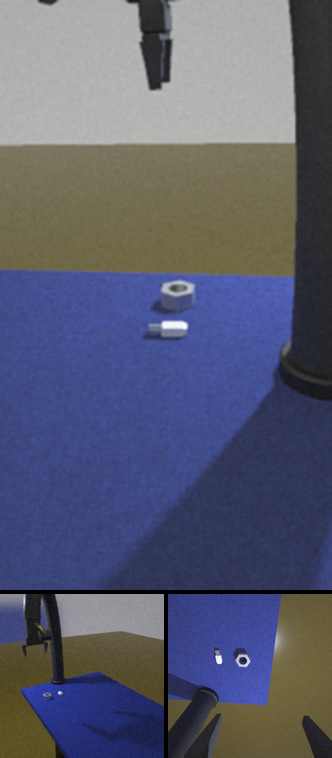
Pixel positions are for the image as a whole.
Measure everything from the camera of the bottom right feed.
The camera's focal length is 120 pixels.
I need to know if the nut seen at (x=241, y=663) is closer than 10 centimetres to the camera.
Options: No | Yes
No
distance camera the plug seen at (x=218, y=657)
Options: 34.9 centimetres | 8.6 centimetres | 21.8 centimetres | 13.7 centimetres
34.9 centimetres
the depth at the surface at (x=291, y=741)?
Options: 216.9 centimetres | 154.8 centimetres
154.8 centimetres
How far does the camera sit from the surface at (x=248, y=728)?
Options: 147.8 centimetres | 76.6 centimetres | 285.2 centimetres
147.8 centimetres
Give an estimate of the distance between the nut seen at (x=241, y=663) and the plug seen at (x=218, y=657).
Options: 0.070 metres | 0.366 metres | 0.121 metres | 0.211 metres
0.070 metres
